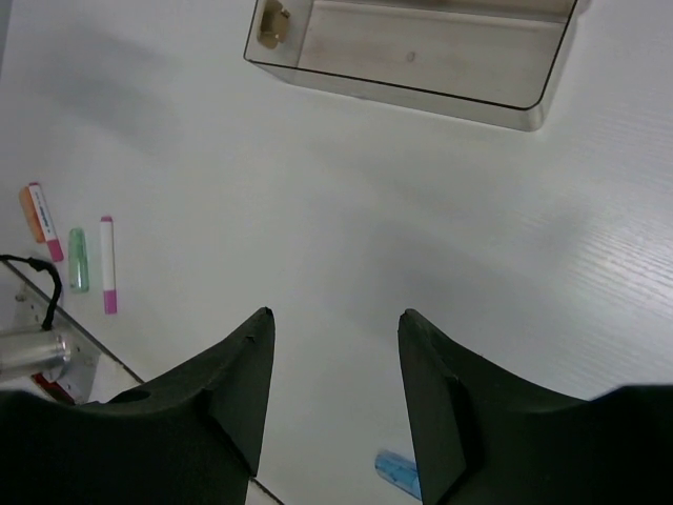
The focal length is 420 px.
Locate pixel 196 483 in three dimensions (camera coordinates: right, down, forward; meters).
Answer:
(-0.024, 0.037, 0.067)

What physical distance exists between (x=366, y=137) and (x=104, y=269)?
1.247 ft

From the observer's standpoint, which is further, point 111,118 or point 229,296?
point 111,118

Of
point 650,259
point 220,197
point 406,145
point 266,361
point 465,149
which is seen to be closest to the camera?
point 266,361

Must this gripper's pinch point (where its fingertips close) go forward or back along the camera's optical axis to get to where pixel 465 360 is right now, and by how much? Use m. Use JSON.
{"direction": "back", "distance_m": 0.053}

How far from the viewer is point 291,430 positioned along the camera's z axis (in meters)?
0.404

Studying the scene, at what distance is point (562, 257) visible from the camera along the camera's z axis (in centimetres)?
29.0

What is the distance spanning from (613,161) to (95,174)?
56.4cm

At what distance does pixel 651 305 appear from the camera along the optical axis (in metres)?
0.267

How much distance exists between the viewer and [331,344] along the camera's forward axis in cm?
37.9

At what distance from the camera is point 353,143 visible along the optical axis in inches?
14.17

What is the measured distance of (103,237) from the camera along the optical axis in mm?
518

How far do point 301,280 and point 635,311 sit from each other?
26.3cm

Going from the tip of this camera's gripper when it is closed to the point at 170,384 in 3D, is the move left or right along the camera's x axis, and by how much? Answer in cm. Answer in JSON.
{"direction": "left", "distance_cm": 3.2}

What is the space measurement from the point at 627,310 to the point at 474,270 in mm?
102

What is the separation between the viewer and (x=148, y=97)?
476 millimetres

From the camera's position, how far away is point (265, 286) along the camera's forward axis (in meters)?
0.411

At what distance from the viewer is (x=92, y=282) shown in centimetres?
54.1

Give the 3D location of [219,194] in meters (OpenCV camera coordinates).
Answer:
(-0.131, -0.066, 0.433)

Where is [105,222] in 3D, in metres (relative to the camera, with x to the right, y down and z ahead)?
(-0.299, -0.044, 0.515)

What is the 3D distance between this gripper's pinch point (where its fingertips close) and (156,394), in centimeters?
8.0

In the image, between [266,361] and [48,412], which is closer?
[48,412]

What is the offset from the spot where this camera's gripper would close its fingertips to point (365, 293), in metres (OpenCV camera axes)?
(0.021, 0.009, 0.212)

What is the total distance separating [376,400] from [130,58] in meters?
0.476

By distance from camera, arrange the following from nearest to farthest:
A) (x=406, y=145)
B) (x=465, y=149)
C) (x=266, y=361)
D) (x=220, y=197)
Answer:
(x=266, y=361), (x=465, y=149), (x=406, y=145), (x=220, y=197)

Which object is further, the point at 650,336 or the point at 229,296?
the point at 229,296

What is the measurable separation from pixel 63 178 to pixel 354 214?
17.57 inches
